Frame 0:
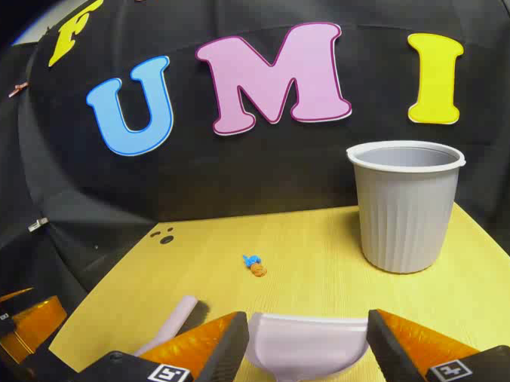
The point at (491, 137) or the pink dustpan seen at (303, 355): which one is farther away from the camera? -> point at (491, 137)
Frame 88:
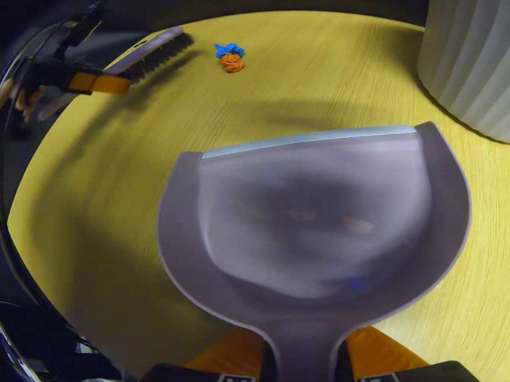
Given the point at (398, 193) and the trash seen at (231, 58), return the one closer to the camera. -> point at (398, 193)
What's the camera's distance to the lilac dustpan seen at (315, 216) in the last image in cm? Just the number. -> 16.1
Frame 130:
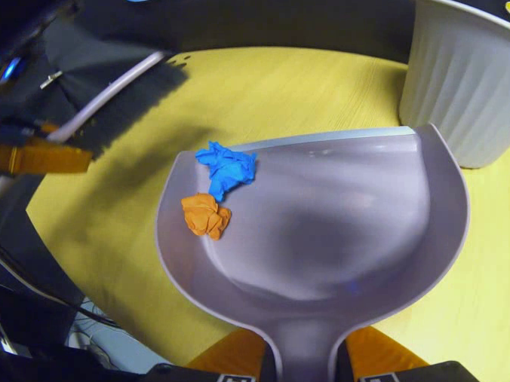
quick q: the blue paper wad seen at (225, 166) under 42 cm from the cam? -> Yes.
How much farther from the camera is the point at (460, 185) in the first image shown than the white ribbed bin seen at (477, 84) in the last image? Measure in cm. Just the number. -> 43.3
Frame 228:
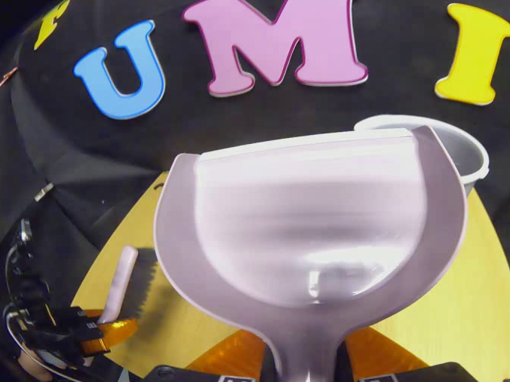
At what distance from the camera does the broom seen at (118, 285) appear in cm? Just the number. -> 37.3
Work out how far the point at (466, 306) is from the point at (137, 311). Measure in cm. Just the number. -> 61.4
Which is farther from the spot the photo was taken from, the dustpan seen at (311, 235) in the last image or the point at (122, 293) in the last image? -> point at (122, 293) in the last image
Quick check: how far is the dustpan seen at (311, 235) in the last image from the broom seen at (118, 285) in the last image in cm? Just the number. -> 40.6
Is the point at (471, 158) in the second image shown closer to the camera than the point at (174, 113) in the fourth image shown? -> Yes.
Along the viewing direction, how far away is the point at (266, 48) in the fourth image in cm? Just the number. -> 41.7
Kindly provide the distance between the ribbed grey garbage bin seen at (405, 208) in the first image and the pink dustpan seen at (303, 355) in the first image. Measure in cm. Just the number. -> 31.5
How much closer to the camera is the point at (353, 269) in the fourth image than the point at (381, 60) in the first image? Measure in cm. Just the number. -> 31.5
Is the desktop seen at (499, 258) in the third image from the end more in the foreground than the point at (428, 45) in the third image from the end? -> Yes.
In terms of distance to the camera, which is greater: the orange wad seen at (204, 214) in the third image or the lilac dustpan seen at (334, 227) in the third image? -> orange wad
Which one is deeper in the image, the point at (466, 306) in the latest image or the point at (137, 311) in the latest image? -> point at (137, 311) in the latest image
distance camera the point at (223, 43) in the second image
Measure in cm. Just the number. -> 35.4
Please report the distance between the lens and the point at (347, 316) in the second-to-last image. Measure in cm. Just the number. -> 10.9
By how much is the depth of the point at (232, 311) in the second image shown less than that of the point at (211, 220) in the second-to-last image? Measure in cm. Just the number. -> 5.5
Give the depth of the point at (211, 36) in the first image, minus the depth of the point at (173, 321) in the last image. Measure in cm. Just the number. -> 12.5
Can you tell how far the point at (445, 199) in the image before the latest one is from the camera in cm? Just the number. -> 11.8
